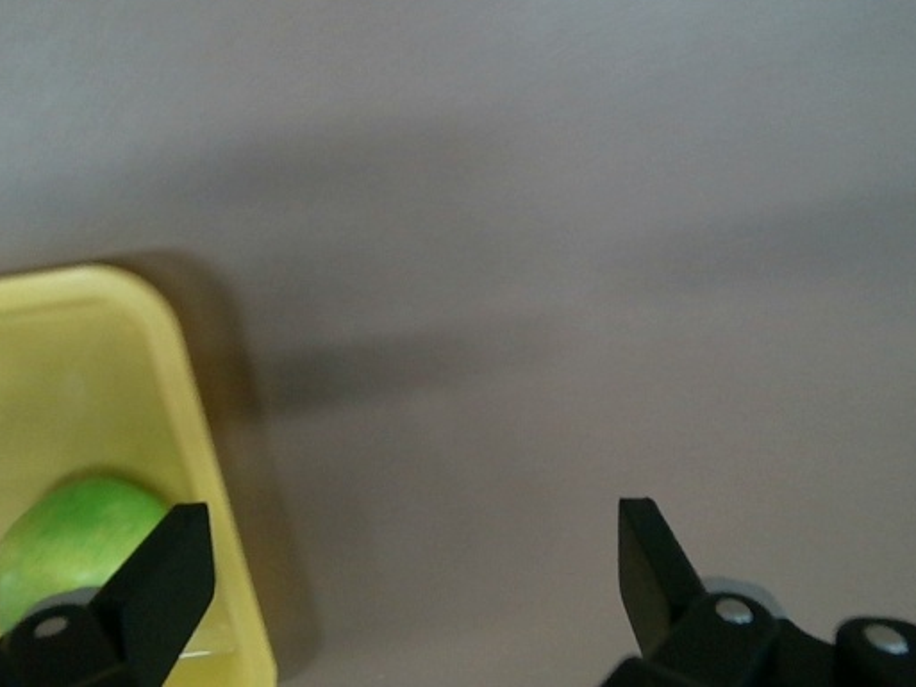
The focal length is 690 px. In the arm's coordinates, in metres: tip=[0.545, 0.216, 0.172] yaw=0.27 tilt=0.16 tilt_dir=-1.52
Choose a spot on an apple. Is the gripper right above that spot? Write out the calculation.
Apple: at (70, 546)
Going straight down, the gripper lands at: (447, 290)
Offset right in the image ≈ -0.168 m
Offset up in the image ≈ -0.102 m
Image right, in the arm's axes = (cos(yaw), sin(yaw)) = (cos(0.27), sin(0.27)) = (0.964, 0.267)
Image up, in the arm's axes = (-sin(yaw), cos(yaw)) = (-0.267, 0.964)
Move = offset right × image right + offset up × image up = -0.168 × (0.964, 0.267) + (-0.102) × (-0.267, 0.964) = (-0.135, -0.143) m
Goal = tip + move = (0.545, 0.216) + (-0.135, -0.143) = (0.410, 0.073) m
Distance to move = √((-0.135)² + (-0.143)²) = 0.197 m
Lined up (within 0.02 m)? 0.197 ≥ 0.02, so no
